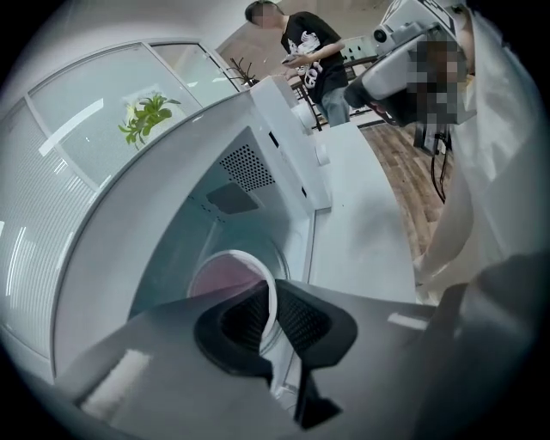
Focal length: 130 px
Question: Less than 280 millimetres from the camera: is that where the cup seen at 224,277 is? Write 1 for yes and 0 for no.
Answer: 1

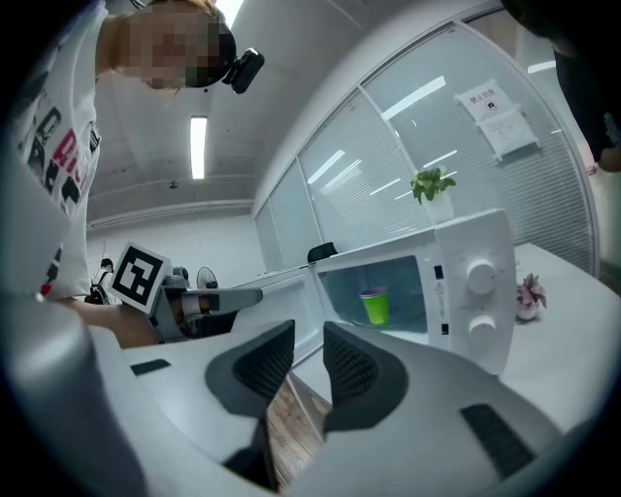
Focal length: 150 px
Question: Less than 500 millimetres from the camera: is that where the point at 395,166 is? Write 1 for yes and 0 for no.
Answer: 0

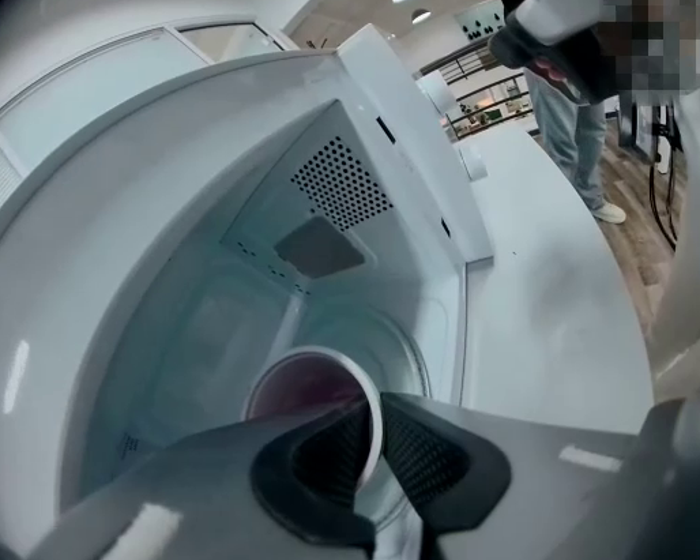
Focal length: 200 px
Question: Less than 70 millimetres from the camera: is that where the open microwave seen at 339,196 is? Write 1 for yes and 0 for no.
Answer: 0

